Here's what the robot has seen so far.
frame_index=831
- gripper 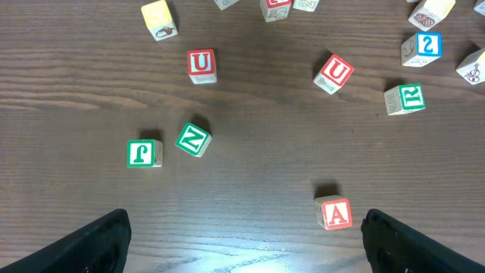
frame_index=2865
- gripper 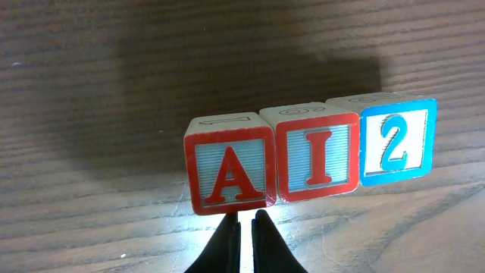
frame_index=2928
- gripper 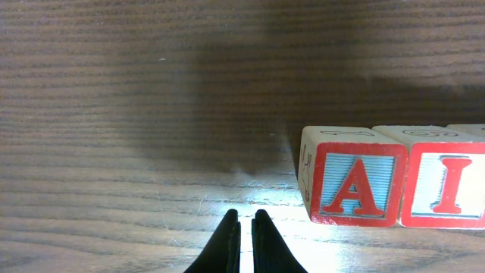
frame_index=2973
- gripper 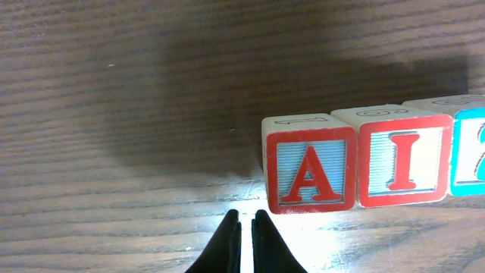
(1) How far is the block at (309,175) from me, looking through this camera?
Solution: 83 mm
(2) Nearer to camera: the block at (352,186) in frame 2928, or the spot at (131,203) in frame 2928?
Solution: the block at (352,186) in frame 2928
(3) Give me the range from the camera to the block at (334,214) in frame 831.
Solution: 266 mm
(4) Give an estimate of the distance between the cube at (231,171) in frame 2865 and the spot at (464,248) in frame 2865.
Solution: 162 mm
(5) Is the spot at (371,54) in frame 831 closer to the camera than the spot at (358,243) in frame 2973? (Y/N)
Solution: N
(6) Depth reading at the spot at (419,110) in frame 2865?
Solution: 86 mm
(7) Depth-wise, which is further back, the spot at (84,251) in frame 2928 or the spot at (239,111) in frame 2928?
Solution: the spot at (84,251) in frame 2928
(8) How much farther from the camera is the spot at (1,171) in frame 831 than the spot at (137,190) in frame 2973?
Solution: 177 mm
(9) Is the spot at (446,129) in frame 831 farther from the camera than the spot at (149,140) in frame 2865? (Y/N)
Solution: Y
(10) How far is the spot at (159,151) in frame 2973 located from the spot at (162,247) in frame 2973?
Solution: 51 mm
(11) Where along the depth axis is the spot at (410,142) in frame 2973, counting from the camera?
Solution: 79 mm
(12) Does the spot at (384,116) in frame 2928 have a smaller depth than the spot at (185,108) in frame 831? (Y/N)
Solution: Y
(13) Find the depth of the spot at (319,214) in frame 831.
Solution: 279 mm
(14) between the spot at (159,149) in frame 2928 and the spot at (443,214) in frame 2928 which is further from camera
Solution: the spot at (159,149) in frame 2928
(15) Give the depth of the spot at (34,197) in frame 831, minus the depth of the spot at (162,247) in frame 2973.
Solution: 167 mm
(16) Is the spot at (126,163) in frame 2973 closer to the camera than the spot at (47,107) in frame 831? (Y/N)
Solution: Y
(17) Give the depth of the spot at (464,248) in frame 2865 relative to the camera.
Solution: 147 mm
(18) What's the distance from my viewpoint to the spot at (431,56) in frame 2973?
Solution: 101 mm
